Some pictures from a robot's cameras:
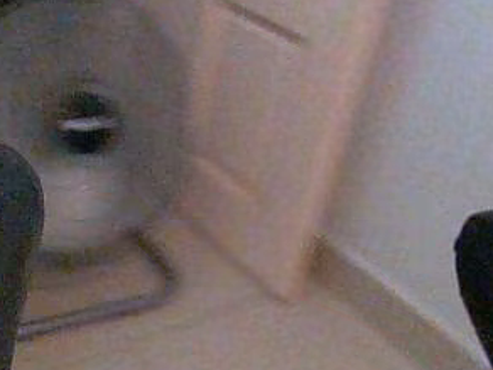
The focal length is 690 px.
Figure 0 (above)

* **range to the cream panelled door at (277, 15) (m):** 1.14
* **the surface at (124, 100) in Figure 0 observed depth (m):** 1.07
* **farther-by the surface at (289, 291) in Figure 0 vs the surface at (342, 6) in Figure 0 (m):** 0.23
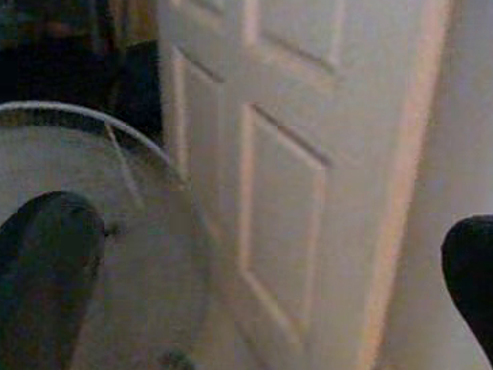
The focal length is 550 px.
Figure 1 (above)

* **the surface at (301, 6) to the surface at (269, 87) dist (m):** 0.14
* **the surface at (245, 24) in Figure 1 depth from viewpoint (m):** 0.76
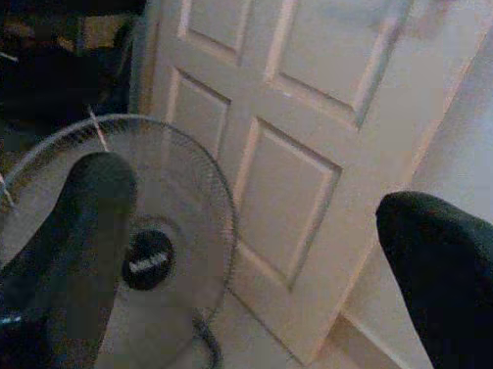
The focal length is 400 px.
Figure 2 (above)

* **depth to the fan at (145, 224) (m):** 0.63
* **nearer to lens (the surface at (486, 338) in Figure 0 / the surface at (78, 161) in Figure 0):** surface at (486, 338) in Figure 0
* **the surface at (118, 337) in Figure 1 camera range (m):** 0.72
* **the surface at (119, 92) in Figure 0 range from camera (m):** 1.07
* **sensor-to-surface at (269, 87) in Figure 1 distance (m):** 0.74
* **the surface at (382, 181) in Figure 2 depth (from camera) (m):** 0.66
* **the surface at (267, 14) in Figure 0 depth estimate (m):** 1.16
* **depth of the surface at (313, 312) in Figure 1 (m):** 0.77
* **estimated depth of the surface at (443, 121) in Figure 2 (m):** 0.68
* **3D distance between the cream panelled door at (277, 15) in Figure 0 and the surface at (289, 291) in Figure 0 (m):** 0.49
